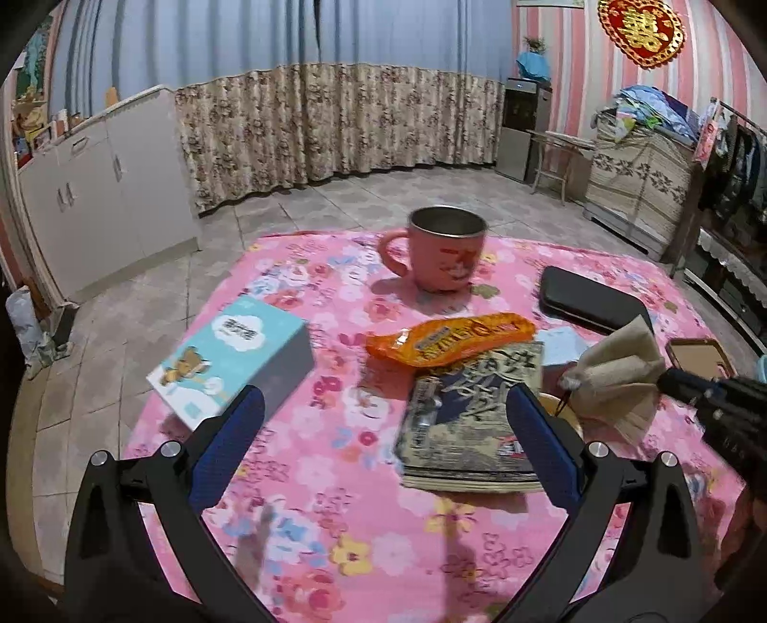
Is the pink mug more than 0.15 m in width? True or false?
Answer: false
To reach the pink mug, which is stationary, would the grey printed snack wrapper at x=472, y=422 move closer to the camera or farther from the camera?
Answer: farther
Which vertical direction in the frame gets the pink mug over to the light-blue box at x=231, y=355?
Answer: down
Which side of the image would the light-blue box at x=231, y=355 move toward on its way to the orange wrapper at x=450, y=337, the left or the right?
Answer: right
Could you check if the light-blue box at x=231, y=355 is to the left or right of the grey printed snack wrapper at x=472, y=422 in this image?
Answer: left
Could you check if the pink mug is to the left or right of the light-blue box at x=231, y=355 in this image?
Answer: right
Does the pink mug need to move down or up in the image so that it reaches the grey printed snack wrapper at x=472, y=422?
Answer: down
